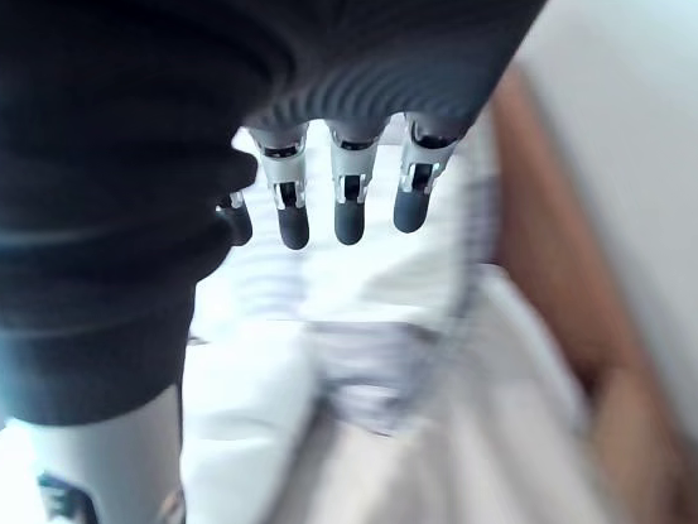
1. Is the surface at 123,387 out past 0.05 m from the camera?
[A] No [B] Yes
[B] Yes
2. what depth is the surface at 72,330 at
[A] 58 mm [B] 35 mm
[A] 58 mm
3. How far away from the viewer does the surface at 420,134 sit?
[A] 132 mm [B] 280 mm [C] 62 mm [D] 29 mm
[A] 132 mm
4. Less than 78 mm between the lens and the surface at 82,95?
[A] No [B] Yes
[B] Yes
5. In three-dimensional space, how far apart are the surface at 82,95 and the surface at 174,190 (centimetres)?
1.7 cm.
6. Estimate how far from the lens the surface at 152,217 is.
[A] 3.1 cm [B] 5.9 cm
[B] 5.9 cm
